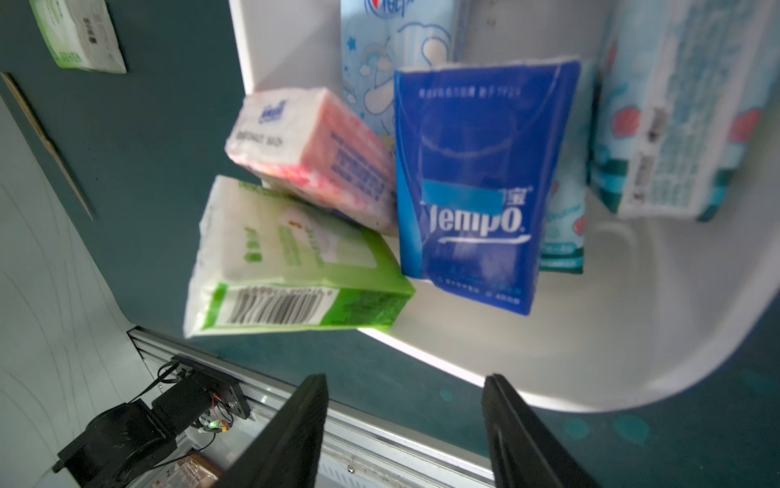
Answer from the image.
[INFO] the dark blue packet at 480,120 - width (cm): 5
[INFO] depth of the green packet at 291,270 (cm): 8
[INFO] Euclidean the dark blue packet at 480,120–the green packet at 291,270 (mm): 71
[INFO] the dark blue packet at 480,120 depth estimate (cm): 8
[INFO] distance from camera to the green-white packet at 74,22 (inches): 9
